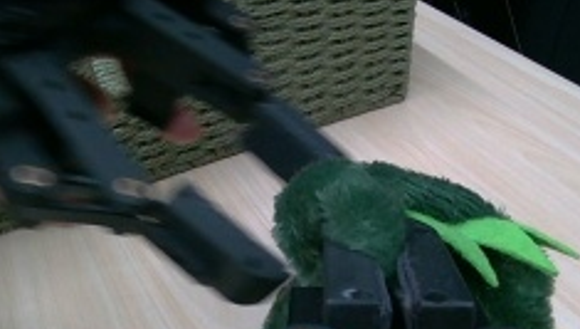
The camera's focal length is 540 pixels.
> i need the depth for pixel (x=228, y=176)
Relative to the camera, pixel (x=228, y=176) sits at a depth of 382 mm.
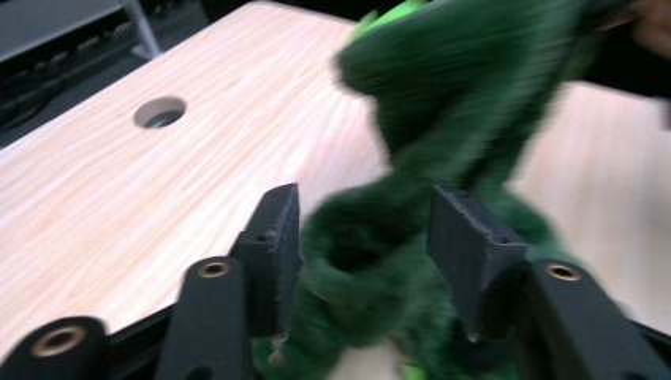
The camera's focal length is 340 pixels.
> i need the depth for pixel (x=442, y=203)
Relative to the camera, pixel (x=442, y=203) sits at a depth of 91 mm.
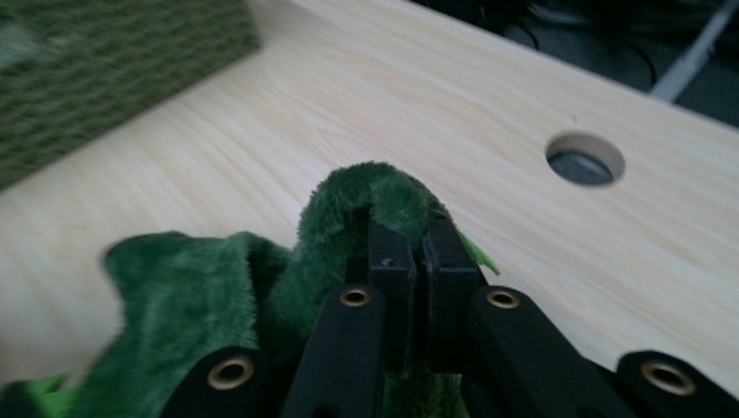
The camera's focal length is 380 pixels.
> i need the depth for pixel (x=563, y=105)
Relative to the camera, pixel (x=563, y=105) sits at a depth of 281 mm.
